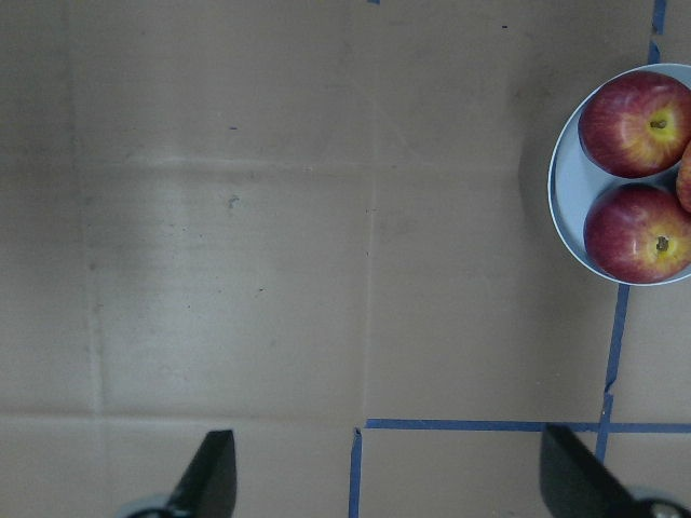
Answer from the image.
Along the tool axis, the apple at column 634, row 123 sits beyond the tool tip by 8.4 in.
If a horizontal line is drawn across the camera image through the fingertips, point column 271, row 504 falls below it.
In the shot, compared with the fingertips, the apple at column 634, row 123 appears higher.
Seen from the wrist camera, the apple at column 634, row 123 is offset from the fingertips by 7.6 in to the right.
